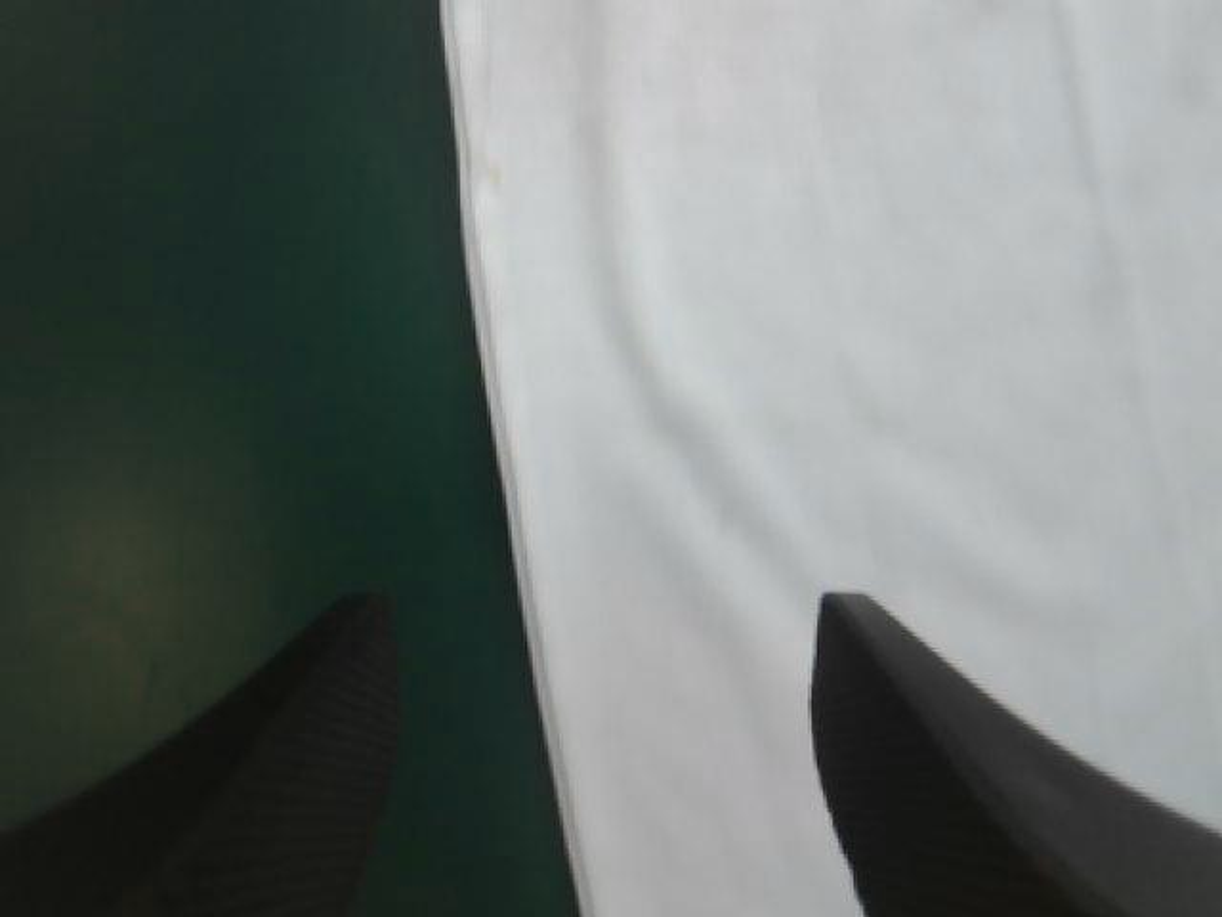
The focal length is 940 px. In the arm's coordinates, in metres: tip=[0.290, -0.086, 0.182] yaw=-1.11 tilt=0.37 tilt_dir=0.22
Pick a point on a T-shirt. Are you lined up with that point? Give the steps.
T-shirt: at (860, 344)
Going straight down, the gripper lands at: (569, 543)
Offset right in the image: about 0.073 m
Offset up in the image: about 0.046 m
Image right, in the arm's axes = (cos(yaw), sin(yaw)) = (cos(-1.11), sin(-1.11)) = (0.445, -0.896)
Image up, in the arm's axes = (-sin(yaw), cos(yaw)) = (0.896, 0.445)
Move = offset right * image right + offset up * image up = 0.073 * (0.445, -0.896) + 0.046 * (0.896, 0.445) = (0.074, -0.045) m
New position = tip + move = (0.290, -0.086) + (0.074, -0.045) = (0.364, -0.131) m
Length of the move = sqrt(0.074^2 + (-0.045)^2) = 0.087 m
Lined up (within 0.02 m)? 0.087 >= 0.02, so no
